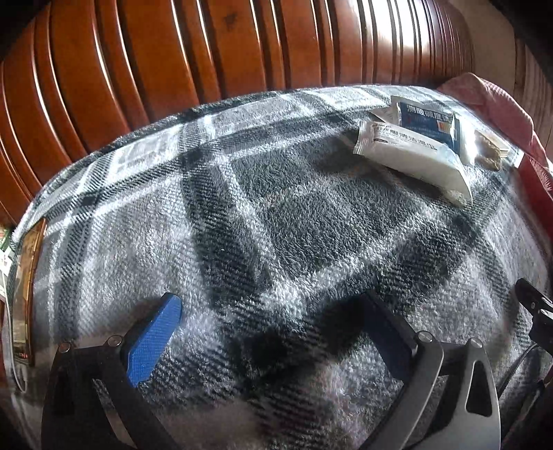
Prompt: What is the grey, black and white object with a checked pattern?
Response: It is a plaid cloth spread over the surface.

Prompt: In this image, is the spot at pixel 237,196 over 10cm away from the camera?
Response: Yes.

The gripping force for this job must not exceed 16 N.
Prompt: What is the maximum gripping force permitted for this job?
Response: 16 N

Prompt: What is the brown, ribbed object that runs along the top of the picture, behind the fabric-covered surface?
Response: A wooden panel

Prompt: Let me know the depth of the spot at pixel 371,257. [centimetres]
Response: 15.8cm.

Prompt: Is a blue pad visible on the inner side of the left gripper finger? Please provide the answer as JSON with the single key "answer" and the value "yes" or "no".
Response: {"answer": "yes"}

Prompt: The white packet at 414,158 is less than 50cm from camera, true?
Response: Yes.

